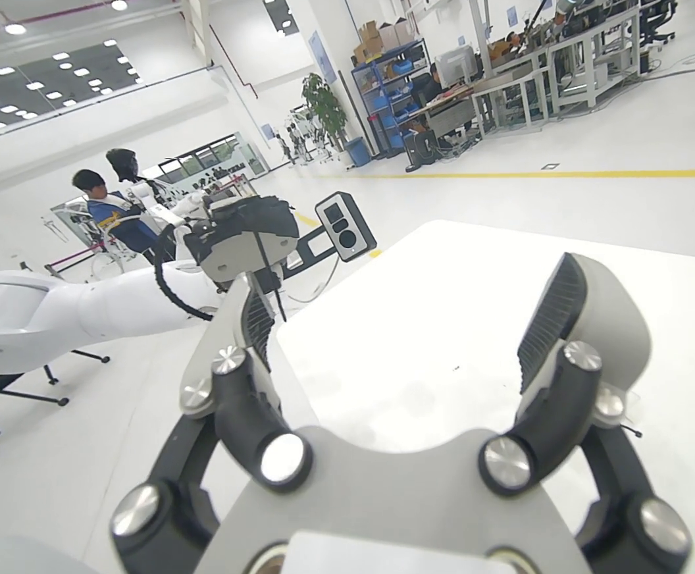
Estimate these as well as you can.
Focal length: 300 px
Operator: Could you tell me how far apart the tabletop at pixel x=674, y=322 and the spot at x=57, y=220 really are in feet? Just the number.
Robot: 24.8
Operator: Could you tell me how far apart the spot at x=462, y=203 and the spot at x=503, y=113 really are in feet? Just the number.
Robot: 7.1
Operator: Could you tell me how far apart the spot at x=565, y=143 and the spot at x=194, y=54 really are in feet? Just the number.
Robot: 23.4
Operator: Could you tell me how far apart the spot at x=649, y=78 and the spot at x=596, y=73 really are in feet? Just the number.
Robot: 2.3
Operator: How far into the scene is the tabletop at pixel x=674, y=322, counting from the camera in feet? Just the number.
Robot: 1.1
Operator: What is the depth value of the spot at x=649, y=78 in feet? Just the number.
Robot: 8.4
